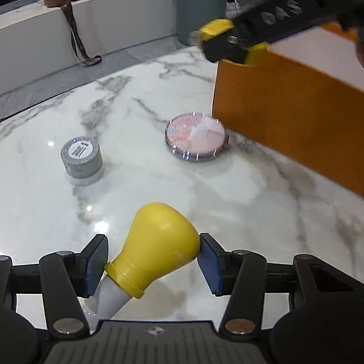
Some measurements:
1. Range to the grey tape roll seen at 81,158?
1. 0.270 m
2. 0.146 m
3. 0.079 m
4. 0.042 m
1. 0.270 m
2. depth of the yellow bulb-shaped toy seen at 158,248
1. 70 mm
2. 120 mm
2. 120 mm
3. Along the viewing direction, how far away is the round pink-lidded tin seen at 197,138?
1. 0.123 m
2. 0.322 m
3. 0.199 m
2. 0.322 m
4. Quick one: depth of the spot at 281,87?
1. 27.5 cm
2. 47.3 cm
1. 27.5 cm
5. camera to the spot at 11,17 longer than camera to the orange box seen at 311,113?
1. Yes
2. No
1. Yes
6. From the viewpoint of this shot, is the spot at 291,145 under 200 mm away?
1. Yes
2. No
2. No
